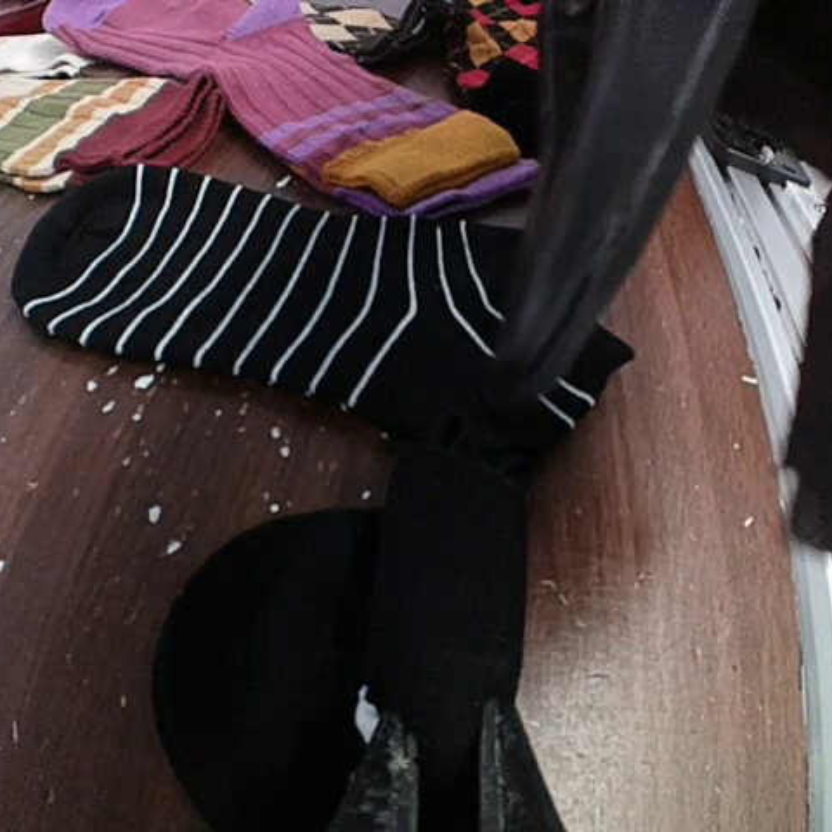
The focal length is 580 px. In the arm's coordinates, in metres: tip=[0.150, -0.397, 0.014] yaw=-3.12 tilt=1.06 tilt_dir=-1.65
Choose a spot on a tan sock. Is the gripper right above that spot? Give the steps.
Tan sock: at (413, 165)
Spot straight below the gripper: (436, 738)
Gap right in the picture ≈ -0.012 m
Gap up in the picture ≈ 0.178 m
Picture right, in the arm's axes = (cos(yaw), sin(yaw)) = (cos(-3.12), sin(-3.12)) = (-1.000, -0.022)
Picture up, in the arm's axes = (-sin(yaw), cos(yaw)) = (0.022, -1.000)
Move = gap right × picture right + gap up × picture up = -0.012 × (-1.000, -0.022) + 0.178 × (0.022, -1.000) = (0.016, -0.178) m
Target = tip + move = (0.150, -0.397) + (0.016, -0.178) = (0.166, -0.575) m
Distance to move = √(0.016² + (-0.178)²) = 0.179 m
Lined up (within 0.02 m)? 0.179 ≥ 0.02, so no
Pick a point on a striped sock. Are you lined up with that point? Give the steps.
Striped sock: at (174, 267)
Spot straight below the gripper: (436, 738)
Gap right in the picture ≈ -0.083 m
Gap up in the picture ≈ 0.122 m
Picture right, in the arm's axes = (cos(yaw), sin(yaw)) = (cos(-3.12), sin(-3.12)) = (-1.000, -0.022)
Picture up, in the arm's axes = (-sin(yaw), cos(yaw)) = (0.022, -1.000)
Move = gap right × picture right + gap up × picture up = -0.083 × (-1.000, -0.022) + 0.122 × (0.022, -1.000) = (0.086, -0.120) m
Target = tip + move = (0.150, -0.397) + (0.086, -0.120) = (0.236, -0.517) m
Distance to move = √(0.086² + (-0.120)²) = 0.148 m
Lined up (within 0.02 m)? 0.148 ≥ 0.02, so no
